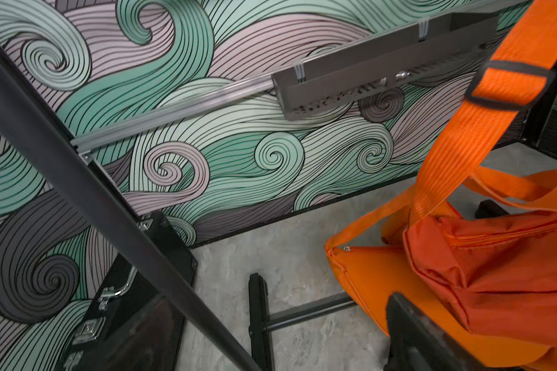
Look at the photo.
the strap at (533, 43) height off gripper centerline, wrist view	up 0.089 m
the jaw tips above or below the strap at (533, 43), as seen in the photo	below
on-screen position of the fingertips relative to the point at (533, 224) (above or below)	below
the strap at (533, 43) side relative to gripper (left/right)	right
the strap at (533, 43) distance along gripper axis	0.113 m
